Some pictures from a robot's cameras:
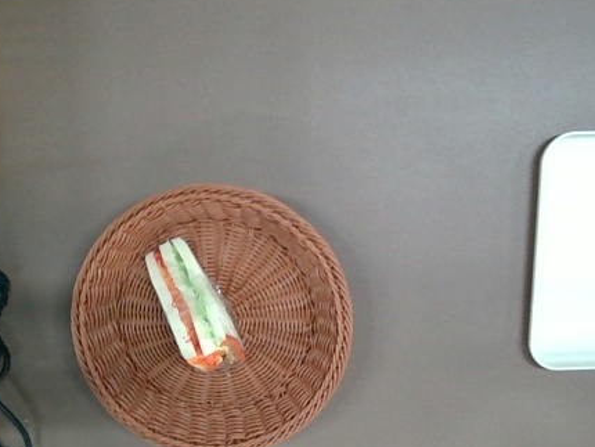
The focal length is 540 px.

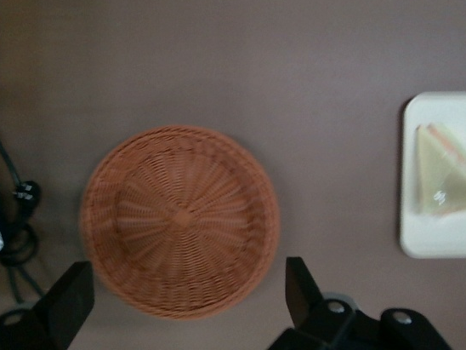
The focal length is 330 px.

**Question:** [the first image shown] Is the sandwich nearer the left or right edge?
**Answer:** left

